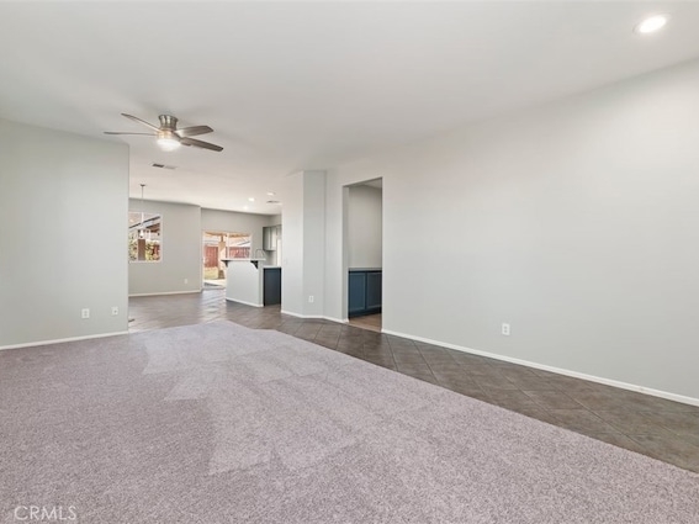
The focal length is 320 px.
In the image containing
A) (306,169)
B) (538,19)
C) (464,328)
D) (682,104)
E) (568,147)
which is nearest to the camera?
(538,19)

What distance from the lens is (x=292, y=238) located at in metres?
6.20

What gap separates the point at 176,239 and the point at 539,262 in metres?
9.60

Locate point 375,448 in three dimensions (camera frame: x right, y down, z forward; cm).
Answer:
(15, 107, 185)

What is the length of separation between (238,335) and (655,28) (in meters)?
4.99

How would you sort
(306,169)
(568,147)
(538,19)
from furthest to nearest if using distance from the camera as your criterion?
(306,169) → (568,147) → (538,19)

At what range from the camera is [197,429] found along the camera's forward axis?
2024 mm

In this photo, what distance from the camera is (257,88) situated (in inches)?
118

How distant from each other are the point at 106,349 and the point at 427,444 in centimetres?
382

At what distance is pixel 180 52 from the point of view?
2466 mm

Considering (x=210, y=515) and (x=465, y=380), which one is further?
(x=465, y=380)

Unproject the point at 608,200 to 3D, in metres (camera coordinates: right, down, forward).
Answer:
(2.32, -0.55, 2.92)

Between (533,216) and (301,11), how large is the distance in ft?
9.26

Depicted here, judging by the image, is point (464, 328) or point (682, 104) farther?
point (464, 328)

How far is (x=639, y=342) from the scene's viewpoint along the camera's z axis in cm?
279

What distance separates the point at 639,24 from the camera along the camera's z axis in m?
2.20

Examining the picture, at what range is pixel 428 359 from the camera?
3599mm

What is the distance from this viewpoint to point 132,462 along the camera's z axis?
1679 mm

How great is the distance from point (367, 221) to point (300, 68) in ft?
14.6

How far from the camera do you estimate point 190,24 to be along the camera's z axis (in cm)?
217

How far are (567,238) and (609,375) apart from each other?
4.22 ft

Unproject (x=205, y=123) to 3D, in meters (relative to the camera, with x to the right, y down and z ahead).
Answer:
(-1.72, -1.64, 3.81)

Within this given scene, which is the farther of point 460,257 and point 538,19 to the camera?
point 460,257
